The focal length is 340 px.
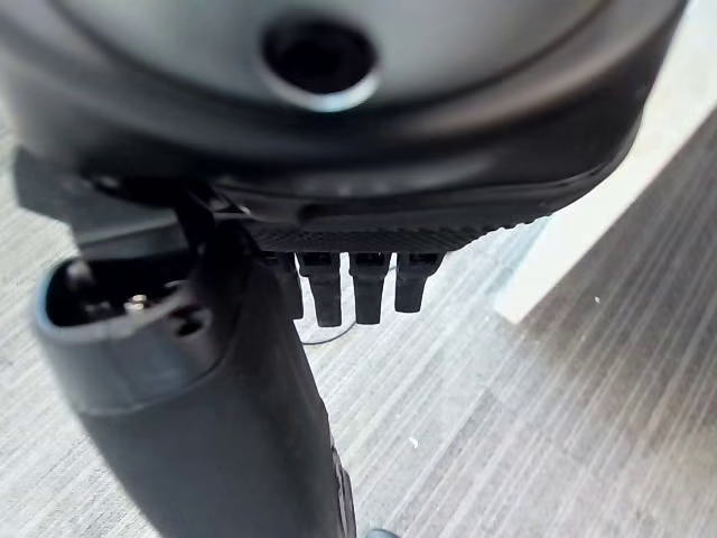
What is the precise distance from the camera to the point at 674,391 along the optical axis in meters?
0.61

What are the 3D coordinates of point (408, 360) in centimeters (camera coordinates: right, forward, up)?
(10.4, 68.9, -16.1)

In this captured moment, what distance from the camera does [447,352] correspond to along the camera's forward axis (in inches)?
27.04

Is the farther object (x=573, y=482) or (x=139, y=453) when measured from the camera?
(x=573, y=482)

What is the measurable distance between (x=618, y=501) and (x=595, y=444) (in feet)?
0.29

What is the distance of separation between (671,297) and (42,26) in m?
0.93

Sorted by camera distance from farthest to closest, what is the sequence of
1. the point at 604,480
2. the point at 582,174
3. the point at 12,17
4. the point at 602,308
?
the point at 602,308
the point at 604,480
the point at 582,174
the point at 12,17

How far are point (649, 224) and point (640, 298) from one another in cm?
18.8

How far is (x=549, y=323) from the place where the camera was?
68.7 cm

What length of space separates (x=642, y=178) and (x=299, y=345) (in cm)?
46.2

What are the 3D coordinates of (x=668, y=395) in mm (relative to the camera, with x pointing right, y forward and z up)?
(565, 611, -207)

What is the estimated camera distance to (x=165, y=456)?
0.186ft

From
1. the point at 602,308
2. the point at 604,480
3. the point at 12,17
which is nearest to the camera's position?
the point at 12,17

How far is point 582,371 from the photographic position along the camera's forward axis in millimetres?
644

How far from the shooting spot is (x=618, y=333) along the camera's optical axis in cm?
66.4

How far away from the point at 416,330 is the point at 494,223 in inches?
25.82

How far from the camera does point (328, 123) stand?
2.00 inches

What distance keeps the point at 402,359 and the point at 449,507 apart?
0.26 metres

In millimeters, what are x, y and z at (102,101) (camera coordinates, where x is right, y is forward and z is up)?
(-33, 44, 23)

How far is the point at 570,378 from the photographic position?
2.102 feet

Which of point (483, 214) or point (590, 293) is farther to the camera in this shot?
point (590, 293)

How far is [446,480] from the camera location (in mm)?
598

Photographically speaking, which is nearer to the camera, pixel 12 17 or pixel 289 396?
pixel 12 17
